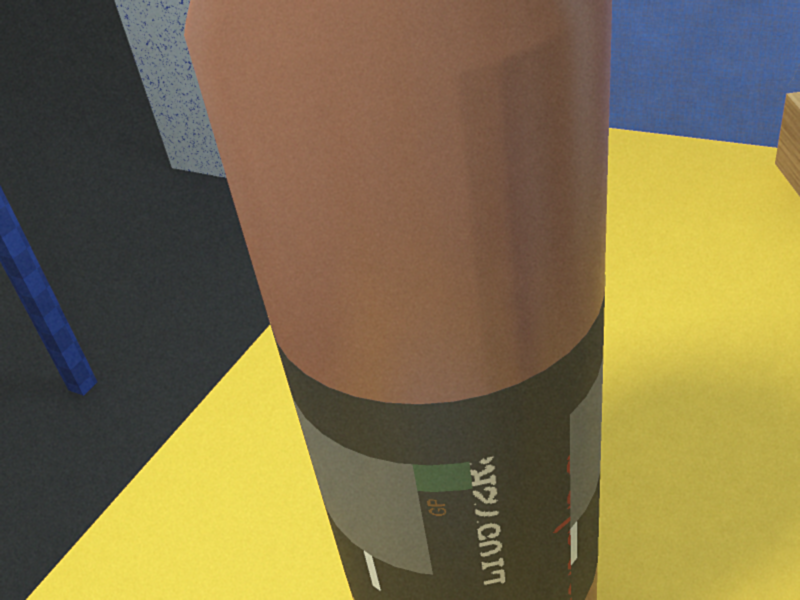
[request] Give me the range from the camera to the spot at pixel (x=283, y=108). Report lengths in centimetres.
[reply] around 15.2 cm
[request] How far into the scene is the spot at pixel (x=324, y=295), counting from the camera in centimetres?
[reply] around 18.0 cm
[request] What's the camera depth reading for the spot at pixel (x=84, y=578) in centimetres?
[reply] around 35.5 cm
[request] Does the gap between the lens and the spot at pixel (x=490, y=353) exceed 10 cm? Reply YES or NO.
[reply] YES
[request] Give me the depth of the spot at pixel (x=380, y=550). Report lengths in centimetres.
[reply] around 23.8 cm
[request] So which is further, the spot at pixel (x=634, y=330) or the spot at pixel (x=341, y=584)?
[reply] the spot at pixel (x=634, y=330)
